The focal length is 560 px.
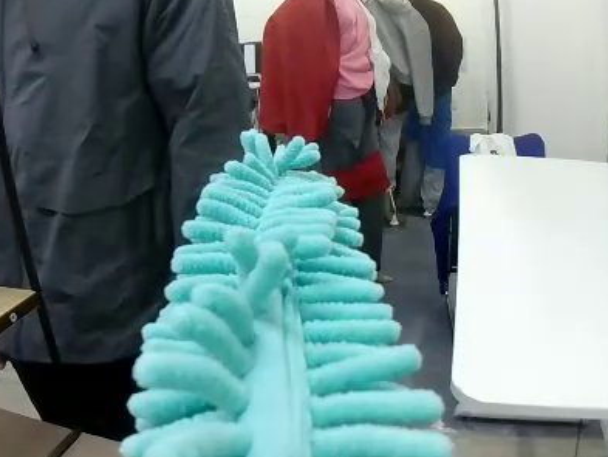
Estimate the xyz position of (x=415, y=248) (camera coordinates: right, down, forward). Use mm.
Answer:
(608, 105, 3035)

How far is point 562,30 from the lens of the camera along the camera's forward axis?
356.8 cm

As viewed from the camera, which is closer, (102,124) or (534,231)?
(102,124)

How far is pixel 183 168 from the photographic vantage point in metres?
0.639

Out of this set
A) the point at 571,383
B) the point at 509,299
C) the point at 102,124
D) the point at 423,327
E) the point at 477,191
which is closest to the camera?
the point at 571,383

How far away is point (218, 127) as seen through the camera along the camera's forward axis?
637mm

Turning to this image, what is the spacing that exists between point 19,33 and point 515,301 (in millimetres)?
687

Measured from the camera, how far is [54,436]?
49.6 centimetres

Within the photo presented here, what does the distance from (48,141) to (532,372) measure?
1.914ft

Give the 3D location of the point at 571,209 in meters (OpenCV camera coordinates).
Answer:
(0.510, -0.040, 0.995)

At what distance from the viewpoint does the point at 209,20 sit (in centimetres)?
60.4

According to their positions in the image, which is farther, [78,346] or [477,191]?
[477,191]

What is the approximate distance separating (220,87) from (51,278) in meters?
0.301

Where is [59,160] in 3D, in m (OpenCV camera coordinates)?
(-0.277, -0.081, 0.601)

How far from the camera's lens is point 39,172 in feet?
1.978

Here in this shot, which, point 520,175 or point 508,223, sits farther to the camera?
point 520,175

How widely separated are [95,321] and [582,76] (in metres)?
3.890

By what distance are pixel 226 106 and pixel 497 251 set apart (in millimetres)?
474

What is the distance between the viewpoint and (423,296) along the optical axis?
2.492 metres

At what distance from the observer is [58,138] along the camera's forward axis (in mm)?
593

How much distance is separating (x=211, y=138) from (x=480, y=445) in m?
1.305

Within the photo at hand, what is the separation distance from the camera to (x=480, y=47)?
4.449 metres

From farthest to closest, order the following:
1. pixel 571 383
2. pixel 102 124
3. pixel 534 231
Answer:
pixel 534 231, pixel 102 124, pixel 571 383
